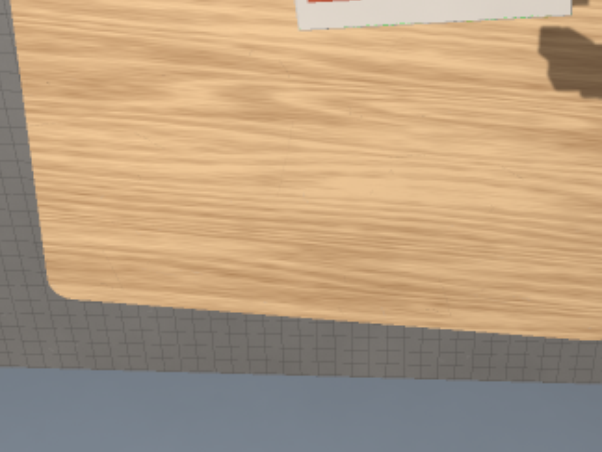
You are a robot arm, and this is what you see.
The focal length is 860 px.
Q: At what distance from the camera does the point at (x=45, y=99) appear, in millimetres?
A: approximately 453 mm
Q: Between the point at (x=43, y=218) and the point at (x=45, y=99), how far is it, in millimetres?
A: approximately 74 mm
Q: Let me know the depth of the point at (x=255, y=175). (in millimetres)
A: approximately 464 mm
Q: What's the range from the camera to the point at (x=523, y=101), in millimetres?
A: approximately 420 mm
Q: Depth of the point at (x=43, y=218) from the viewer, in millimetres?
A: approximately 496 mm
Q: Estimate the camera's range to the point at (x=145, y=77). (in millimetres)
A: approximately 438 mm
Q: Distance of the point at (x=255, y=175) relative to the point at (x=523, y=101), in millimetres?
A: approximately 146 mm
